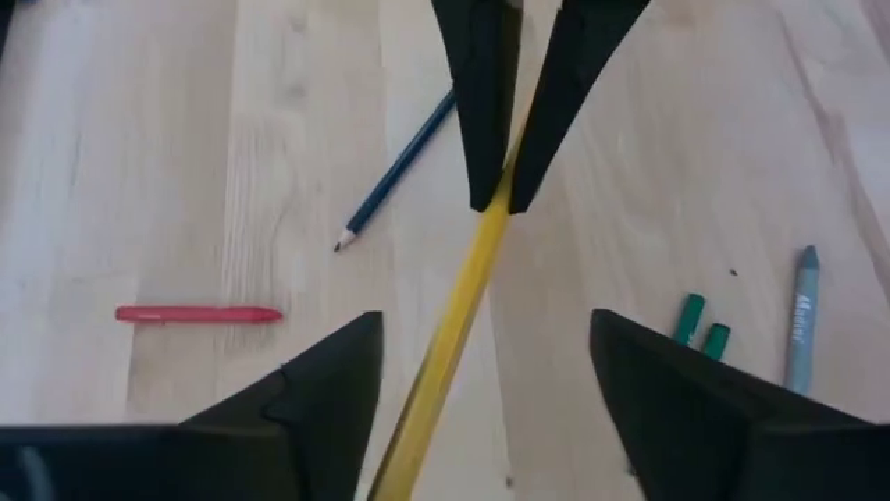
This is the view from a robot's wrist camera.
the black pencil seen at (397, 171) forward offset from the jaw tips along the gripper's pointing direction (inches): 6.0
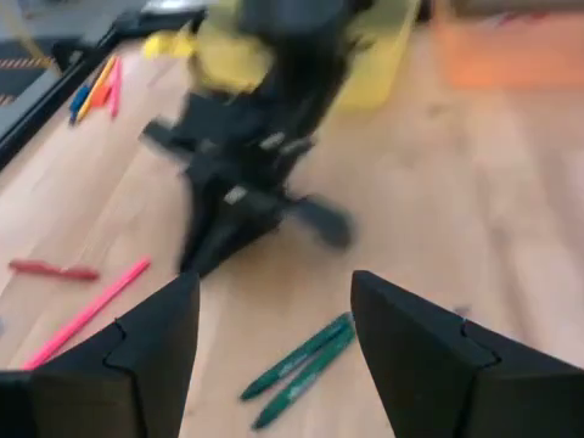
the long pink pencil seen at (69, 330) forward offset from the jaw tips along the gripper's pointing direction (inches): 5.6
